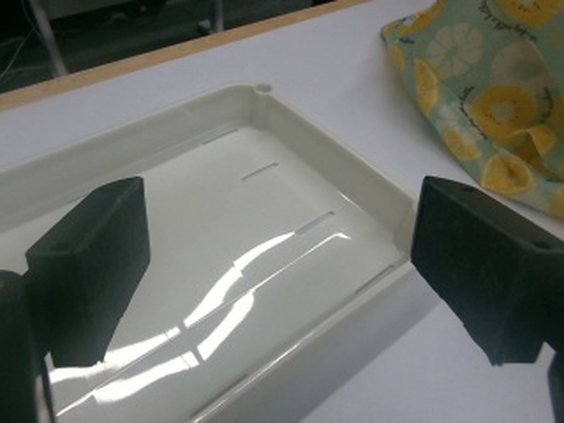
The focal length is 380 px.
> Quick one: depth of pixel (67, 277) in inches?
3 inches
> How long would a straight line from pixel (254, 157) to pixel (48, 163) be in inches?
6 inches
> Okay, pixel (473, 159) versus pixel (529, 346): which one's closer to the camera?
Pixel (529, 346)
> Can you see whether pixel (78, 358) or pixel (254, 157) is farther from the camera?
Pixel (254, 157)
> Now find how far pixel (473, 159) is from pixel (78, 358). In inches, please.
12 inches
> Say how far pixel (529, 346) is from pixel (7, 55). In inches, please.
82 inches
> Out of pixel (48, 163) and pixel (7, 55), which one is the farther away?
Pixel (7, 55)
